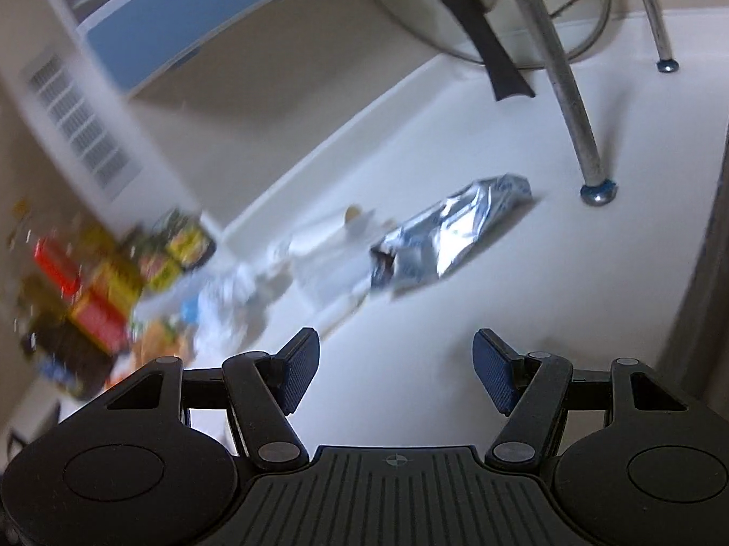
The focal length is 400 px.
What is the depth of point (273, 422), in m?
0.07
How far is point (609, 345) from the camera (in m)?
0.19
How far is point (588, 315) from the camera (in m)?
0.21
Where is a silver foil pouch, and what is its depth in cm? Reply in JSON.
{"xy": [425, 248], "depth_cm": 28.9}
